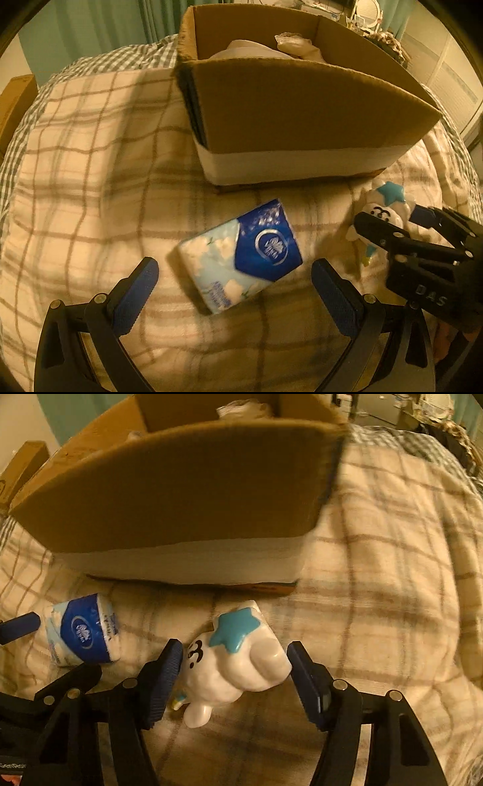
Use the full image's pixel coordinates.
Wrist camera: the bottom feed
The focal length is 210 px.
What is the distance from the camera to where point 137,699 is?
6.5 cm

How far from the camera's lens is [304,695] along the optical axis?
0.260 feet

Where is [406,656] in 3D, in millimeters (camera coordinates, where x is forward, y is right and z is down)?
(99, 110, 44)

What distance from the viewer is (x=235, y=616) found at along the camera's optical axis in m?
0.107

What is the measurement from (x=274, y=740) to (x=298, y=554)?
0.103 m

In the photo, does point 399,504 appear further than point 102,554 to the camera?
Yes

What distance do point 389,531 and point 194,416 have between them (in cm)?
25.4

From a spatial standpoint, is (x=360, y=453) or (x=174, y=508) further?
(x=360, y=453)

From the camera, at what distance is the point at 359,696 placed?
0.208 ft

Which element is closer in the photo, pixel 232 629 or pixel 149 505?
pixel 149 505

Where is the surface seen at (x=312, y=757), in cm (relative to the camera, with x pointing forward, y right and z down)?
(8.3, 4.1, 9.5)

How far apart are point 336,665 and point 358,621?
34 millimetres

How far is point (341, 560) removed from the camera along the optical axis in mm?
140

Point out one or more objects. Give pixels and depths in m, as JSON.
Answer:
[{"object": "white figurine", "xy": [236, 666], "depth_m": 0.087}]

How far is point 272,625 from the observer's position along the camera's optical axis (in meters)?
0.132

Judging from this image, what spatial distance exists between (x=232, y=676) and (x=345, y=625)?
8.1 cm

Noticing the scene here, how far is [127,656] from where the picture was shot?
0.135 meters

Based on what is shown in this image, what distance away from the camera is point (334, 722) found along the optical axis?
0.057 m
